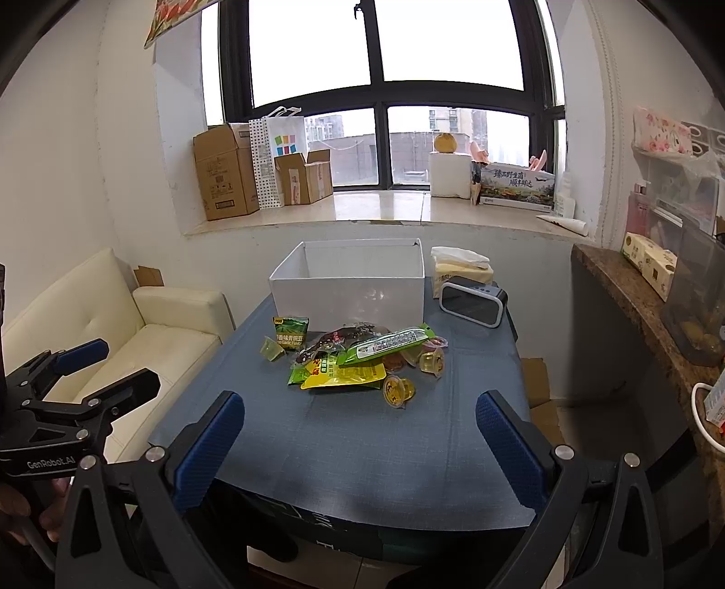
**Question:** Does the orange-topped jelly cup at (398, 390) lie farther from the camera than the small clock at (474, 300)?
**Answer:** Nope.

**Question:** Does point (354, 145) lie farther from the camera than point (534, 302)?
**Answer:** Yep.

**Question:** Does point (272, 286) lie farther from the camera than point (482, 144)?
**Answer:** Nope.

